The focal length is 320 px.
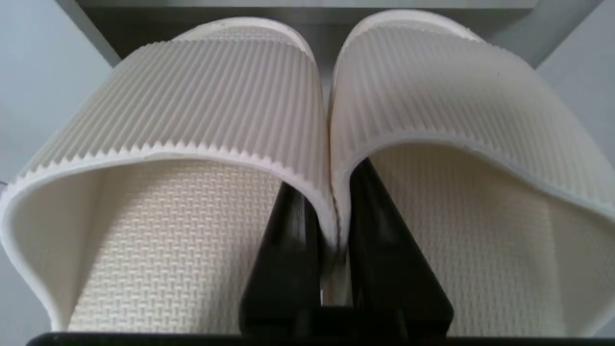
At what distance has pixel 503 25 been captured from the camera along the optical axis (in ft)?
0.71

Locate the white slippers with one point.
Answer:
[212,125]

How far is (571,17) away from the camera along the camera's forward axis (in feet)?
0.57

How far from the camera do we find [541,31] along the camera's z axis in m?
0.19

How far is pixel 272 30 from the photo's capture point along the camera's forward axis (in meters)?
0.15

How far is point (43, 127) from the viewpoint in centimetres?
22.4
